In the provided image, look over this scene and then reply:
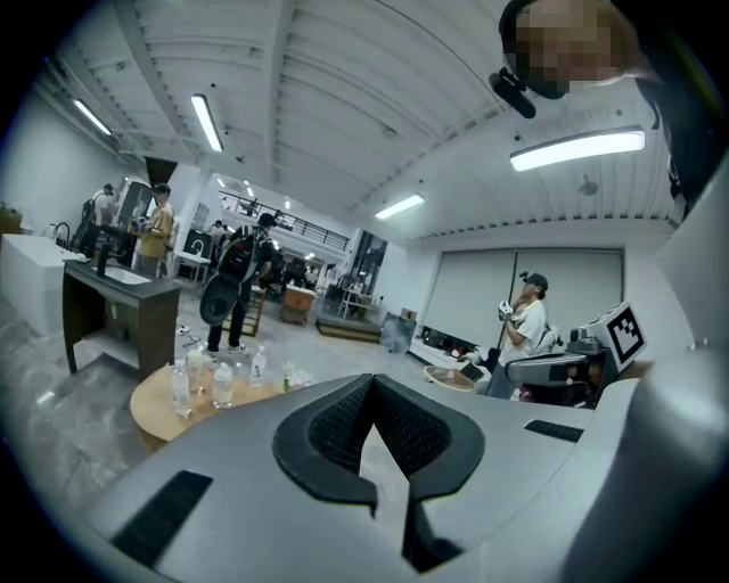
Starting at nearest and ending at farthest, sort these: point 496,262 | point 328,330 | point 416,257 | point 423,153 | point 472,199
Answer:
point 423,153
point 472,199
point 496,262
point 328,330
point 416,257

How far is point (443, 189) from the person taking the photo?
2168mm

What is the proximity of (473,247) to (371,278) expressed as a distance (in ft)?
8.857

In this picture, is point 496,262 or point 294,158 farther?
point 496,262

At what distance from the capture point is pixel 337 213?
12.214ft

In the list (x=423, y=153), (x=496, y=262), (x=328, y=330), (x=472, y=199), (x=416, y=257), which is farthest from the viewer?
(x=416, y=257)

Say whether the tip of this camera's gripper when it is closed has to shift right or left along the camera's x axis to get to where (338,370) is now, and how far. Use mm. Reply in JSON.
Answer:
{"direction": "left", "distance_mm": 378}

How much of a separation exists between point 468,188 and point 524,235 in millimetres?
1231

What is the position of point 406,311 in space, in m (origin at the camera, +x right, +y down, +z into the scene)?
(0.897, 0.542, 3.953)

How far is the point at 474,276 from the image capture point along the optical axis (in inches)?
116.62

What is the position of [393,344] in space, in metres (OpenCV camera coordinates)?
(0.535, 1.162, 3.445)

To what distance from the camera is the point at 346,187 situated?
2.846 m

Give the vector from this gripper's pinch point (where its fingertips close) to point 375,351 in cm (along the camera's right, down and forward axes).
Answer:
(14.1, 117.0, 311.7)

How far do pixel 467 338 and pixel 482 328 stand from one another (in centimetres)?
33.5

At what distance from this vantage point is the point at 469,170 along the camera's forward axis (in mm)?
1643

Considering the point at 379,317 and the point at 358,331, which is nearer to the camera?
the point at 358,331

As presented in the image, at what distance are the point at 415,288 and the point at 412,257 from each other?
82.8cm

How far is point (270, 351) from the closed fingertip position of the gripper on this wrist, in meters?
2.323

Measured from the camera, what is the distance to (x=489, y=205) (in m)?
2.106

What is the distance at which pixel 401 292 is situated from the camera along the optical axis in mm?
4343

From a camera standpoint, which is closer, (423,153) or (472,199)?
(423,153)

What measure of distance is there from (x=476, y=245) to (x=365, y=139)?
2575 millimetres

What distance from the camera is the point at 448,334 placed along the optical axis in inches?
124.98

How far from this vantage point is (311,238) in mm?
5121

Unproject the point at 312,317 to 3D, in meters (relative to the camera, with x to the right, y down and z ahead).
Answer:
(-1.311, 0.690, 3.984)

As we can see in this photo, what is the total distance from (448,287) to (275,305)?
3.640 meters

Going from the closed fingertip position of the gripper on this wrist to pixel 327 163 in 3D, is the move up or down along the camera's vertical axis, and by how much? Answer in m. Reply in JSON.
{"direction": "up", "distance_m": 1.968}
